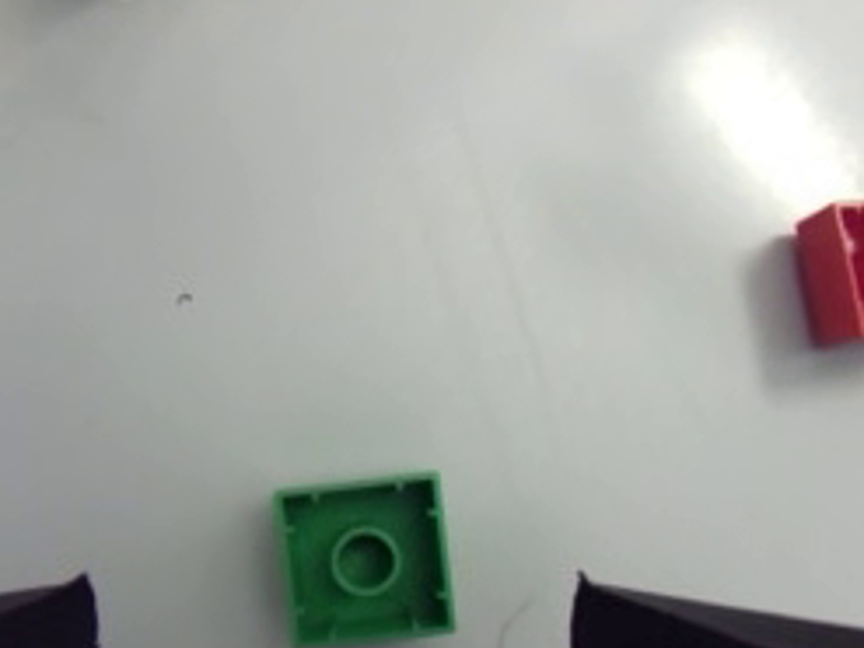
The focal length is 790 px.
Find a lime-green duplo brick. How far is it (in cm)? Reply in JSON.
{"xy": [358, 527], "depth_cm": 14.9}
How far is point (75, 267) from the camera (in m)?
0.178
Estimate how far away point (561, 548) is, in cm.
16.8
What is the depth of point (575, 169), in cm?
17.4
